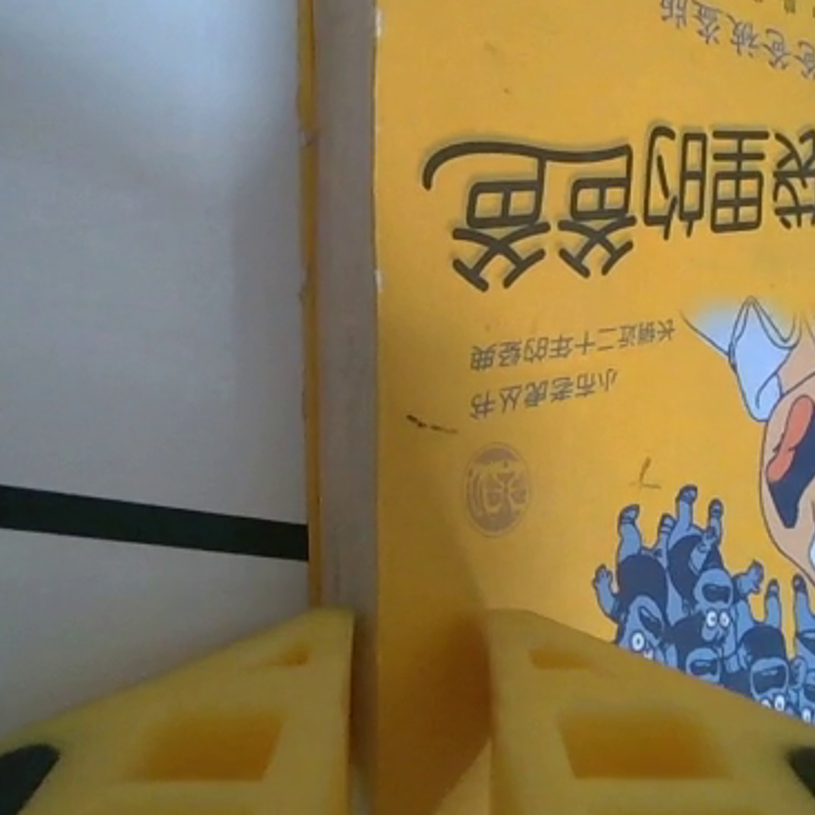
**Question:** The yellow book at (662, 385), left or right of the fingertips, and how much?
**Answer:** right by 3.1 centimetres

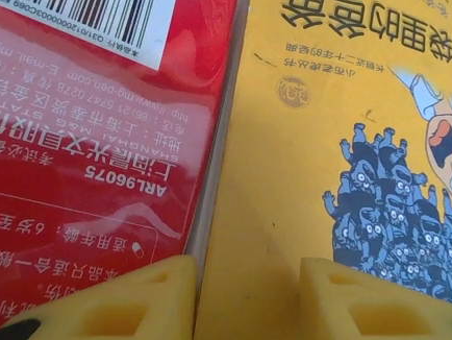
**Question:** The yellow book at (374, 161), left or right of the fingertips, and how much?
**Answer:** right by 3.7 centimetres

